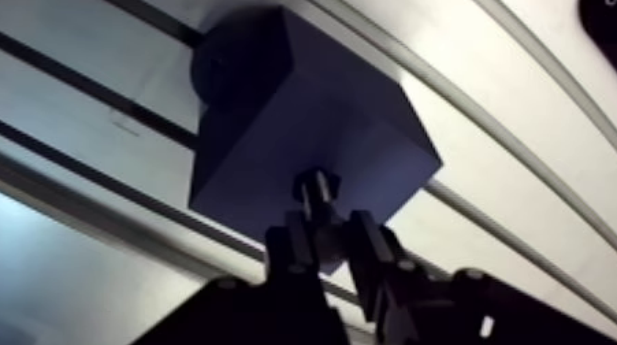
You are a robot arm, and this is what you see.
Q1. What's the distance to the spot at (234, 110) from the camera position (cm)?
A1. 21.2cm

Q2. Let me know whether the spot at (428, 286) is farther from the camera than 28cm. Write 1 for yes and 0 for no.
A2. 0

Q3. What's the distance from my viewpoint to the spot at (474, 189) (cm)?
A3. 31.0cm

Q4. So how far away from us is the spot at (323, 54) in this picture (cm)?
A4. 21.2cm

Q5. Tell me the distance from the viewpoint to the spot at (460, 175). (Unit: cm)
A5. 30.2cm

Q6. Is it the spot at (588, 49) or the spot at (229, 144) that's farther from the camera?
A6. the spot at (588, 49)

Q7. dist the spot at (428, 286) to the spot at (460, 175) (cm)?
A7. 18.2cm

